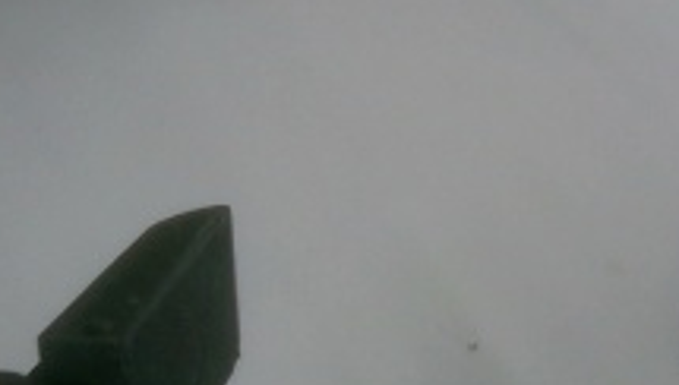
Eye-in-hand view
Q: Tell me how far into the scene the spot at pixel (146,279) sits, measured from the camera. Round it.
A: About 8 centimeters.
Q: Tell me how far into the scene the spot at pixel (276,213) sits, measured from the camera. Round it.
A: About 24 centimeters.
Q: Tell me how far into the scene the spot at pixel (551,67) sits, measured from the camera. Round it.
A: About 28 centimeters.
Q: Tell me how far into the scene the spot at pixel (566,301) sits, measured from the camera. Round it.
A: About 21 centimeters.
